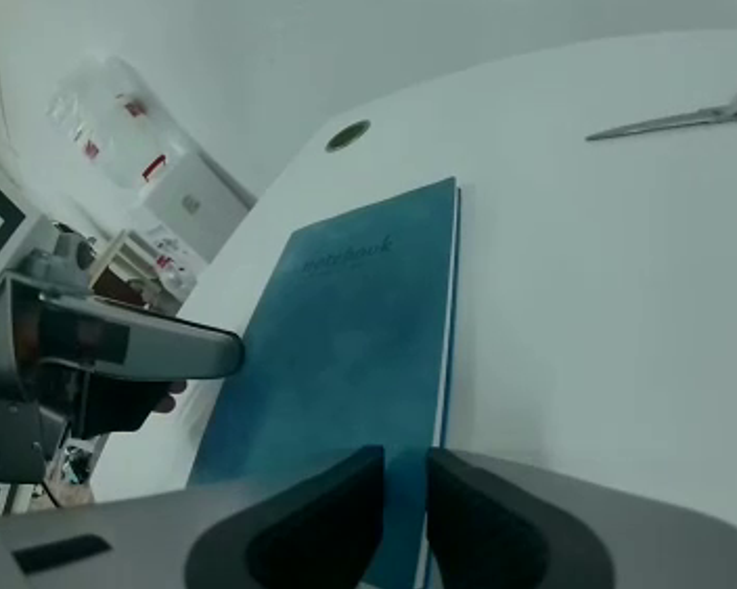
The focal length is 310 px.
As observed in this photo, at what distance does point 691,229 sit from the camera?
0.331 feet

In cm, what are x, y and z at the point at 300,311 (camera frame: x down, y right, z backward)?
(1.0, -4.0, -18.5)

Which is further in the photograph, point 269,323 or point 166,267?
point 166,267

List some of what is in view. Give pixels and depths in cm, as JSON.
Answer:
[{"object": "notebook", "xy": [350, 319], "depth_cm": 16.0}]

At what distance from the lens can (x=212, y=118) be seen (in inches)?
35.22

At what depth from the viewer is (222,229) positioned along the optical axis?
1.161m

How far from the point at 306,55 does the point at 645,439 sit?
0.823m

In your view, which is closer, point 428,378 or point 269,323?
point 428,378

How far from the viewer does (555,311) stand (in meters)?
0.122

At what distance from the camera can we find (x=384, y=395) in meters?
0.132

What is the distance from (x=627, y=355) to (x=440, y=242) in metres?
0.103

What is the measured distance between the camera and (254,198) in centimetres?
117.2

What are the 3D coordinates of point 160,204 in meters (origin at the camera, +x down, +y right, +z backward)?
(-0.304, -0.720, -0.980)

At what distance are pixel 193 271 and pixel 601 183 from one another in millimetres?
1425

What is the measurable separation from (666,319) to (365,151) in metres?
0.311

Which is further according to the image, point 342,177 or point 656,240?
point 342,177

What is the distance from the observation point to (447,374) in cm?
12.8

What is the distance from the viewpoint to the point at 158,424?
23.7cm
